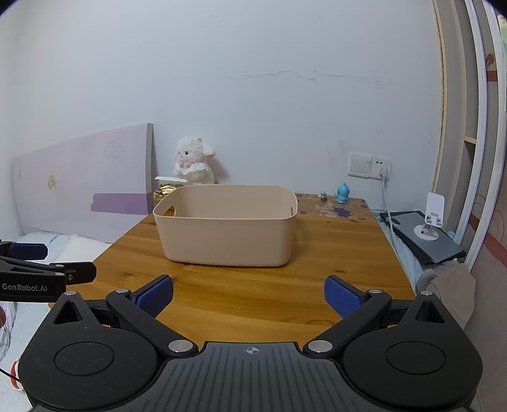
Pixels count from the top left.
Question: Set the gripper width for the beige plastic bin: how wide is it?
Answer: ~272 millimeters

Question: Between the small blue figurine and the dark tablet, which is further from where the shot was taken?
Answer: The small blue figurine

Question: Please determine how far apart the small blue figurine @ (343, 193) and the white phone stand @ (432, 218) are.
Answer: ~336 millimeters

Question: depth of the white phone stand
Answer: ~603 millimeters

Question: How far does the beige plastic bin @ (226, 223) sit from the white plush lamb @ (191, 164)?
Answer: ~475 millimeters

